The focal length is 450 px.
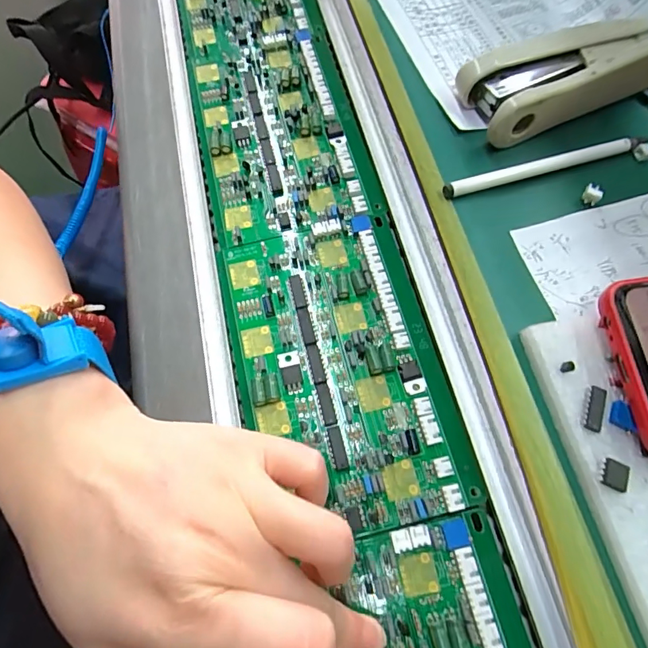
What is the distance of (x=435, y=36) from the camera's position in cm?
28.6

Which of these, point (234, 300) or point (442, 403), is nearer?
point (442, 403)

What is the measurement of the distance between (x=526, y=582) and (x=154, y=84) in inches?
13.28

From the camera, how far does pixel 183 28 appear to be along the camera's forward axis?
1.027 ft

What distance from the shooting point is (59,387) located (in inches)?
6.66

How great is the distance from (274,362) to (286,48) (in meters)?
0.223

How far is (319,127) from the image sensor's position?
0.274 meters

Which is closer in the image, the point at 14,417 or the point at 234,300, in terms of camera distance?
the point at 14,417

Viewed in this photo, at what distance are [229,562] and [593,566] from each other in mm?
142

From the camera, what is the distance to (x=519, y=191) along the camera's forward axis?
0.249 m

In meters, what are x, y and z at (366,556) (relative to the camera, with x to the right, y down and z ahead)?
(0.018, 0.099, 0.201)

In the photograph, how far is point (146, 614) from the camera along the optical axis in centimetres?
13.4

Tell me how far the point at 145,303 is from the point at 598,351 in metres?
0.219

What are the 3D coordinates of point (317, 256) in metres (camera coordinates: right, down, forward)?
(-0.004, -0.038, 0.249)

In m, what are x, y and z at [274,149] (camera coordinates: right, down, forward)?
(-0.031, -0.109, 0.273)

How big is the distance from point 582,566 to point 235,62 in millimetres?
337

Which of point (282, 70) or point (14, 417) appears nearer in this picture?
point (14, 417)

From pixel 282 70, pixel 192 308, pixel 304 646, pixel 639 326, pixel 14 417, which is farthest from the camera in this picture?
pixel 282 70

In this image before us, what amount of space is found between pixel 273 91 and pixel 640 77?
222 mm

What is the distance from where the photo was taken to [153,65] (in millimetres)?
289

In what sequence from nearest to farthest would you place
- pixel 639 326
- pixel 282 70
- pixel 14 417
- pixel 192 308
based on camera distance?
pixel 14 417
pixel 639 326
pixel 192 308
pixel 282 70

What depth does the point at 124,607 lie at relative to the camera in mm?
135

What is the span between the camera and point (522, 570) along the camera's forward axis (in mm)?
194
